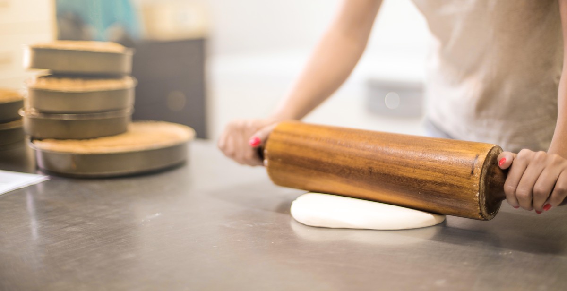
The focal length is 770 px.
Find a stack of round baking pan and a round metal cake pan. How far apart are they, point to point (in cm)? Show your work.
Stack of round baking pan: pixel (92, 114), depth: about 135.6 cm
Round metal cake pan: pixel (110, 161), depth: about 130.3 cm
Offset in the image plane: about 9.3 cm
Depth offset = 135.6 - 130.3 = 5.3 cm
Total distance = sqrt(offset in the image plane^2 + depth offset^2) = sqrt(9.3^2 + 5.3^2) = 10.7 cm
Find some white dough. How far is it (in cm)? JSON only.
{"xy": [357, 213], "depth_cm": 108.9}
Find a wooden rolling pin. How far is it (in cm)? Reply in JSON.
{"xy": [389, 167], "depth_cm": 107.9}
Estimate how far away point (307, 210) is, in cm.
110.3
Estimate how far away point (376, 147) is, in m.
1.097
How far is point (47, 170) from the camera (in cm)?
133.7
